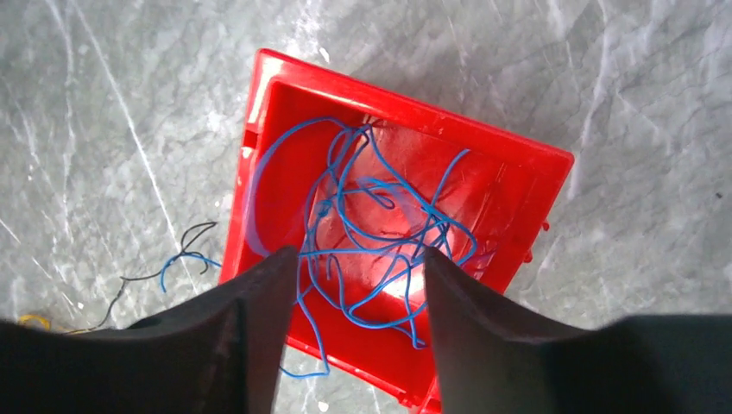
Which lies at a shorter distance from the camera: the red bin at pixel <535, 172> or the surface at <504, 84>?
the red bin at pixel <535, 172>
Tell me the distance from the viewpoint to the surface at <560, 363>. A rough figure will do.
4cm
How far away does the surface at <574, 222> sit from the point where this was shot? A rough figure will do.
20cm
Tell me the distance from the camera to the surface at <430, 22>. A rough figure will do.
19cm
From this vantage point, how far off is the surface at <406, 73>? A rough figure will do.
20cm
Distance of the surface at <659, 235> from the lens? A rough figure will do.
19cm
